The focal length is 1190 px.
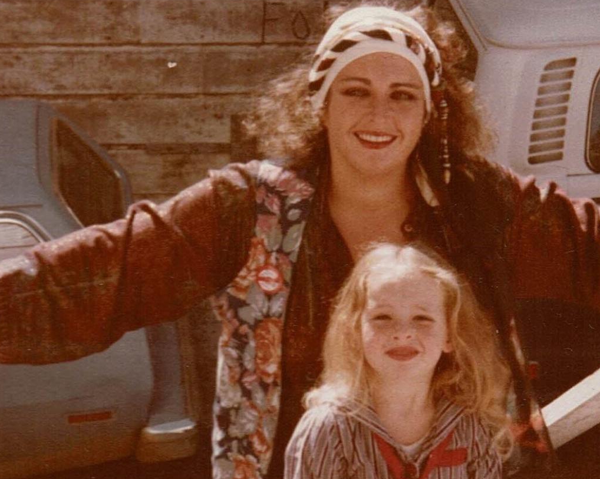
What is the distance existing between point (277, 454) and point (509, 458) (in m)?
0.43

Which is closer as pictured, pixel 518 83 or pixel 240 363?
pixel 240 363

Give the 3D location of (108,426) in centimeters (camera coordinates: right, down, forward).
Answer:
(-62, 61, 387)

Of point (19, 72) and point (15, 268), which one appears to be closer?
point (15, 268)

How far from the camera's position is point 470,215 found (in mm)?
2228

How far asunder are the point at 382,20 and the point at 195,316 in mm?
3417

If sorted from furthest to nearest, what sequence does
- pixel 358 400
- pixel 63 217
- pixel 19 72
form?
pixel 19 72 → pixel 63 217 → pixel 358 400

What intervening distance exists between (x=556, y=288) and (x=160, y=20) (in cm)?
418

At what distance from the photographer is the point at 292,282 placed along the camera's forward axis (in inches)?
84.9

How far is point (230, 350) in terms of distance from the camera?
2.16 m

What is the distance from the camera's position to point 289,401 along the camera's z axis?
219 centimetres

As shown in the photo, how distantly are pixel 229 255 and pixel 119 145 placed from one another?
4.36 m

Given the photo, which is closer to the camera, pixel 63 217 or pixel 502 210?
pixel 502 210

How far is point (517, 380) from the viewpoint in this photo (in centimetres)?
222

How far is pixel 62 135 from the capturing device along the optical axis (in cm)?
462

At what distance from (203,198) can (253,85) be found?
4291 millimetres

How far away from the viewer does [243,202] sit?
7.01ft

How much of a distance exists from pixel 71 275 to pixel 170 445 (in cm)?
194

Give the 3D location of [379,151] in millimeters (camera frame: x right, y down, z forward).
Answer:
(143, -159, 2139)

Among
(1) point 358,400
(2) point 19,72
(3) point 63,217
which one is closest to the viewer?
(1) point 358,400

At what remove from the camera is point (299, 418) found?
219cm

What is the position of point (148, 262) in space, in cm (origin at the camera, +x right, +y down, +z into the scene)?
(-27, 4, 210)

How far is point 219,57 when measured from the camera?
6231mm
